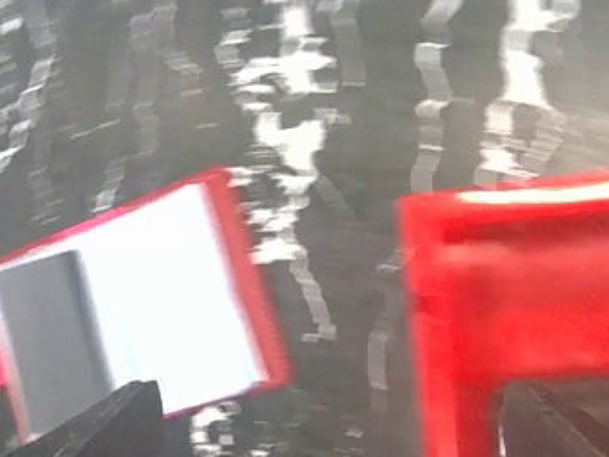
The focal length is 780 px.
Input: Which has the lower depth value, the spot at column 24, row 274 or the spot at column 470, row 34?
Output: the spot at column 470, row 34
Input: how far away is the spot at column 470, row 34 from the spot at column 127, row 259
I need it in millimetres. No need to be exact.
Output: 187 mm
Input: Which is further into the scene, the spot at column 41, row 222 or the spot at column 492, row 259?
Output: the spot at column 41, row 222
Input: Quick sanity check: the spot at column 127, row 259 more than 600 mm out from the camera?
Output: no
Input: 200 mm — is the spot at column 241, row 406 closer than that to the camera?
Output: no
